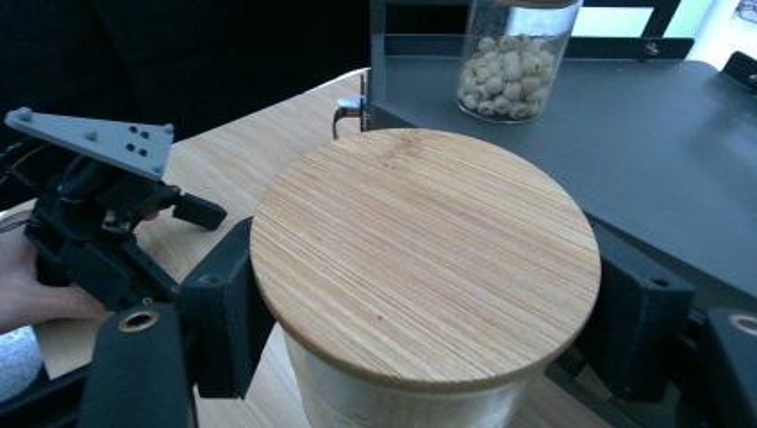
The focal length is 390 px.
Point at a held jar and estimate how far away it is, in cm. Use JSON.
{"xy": [420, 268], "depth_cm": 6.9}
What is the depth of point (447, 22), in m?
1.337
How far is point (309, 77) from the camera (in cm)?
138.2
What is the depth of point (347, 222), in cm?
7.7
